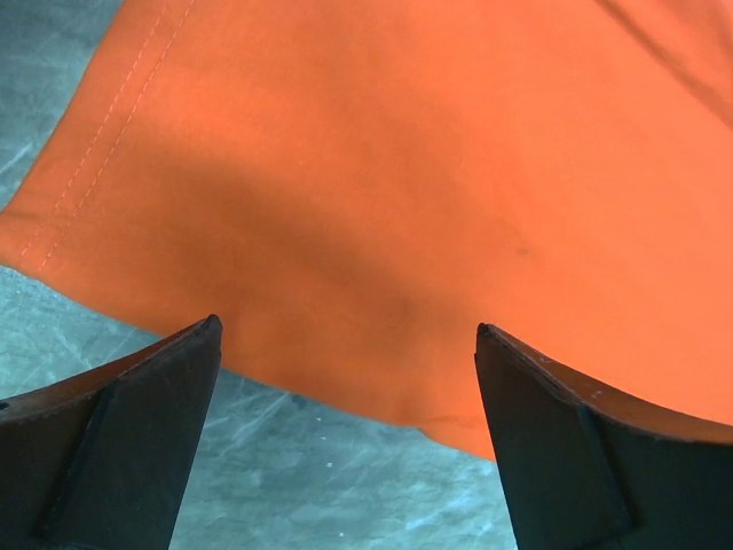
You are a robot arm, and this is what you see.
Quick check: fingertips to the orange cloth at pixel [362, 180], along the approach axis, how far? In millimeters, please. 66
